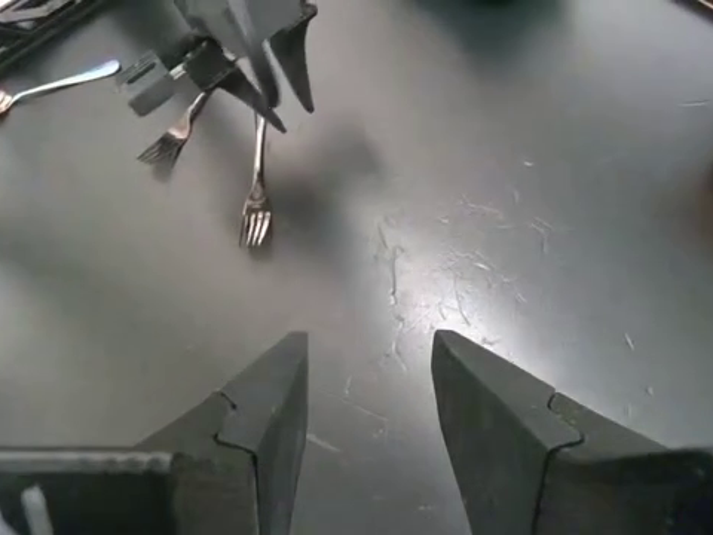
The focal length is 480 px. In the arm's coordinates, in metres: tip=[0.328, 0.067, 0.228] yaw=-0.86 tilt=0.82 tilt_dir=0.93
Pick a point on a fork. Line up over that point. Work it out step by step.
Fork: pixel (256, 210)
Where the gripper would land: (423, 444)
Error right in the image ≈ -0.123 m
Error up in the image ≈ 0.188 m
Image right, in the arm's axes = (cos(yaw), sin(yaw)) = (cos(-0.86), sin(-0.86)) = (0.652, -0.758)
Image up, in the arm's axes = (-sin(yaw), cos(yaw)) = (0.758, 0.652)
Move = error right * image right + error up * image up = -0.123 * (0.652, -0.758) + 0.188 * (0.758, 0.652) = (0.062, 0.216) m
New position = tip + move = (0.328, 0.067) + (0.062, 0.216) = (0.390, 0.283) m
Length of the move = sqrt(0.062^2 + 0.216^2) = 0.225 m
Already lined up (within 0.02 m)? 0.225 >= 0.02, so no
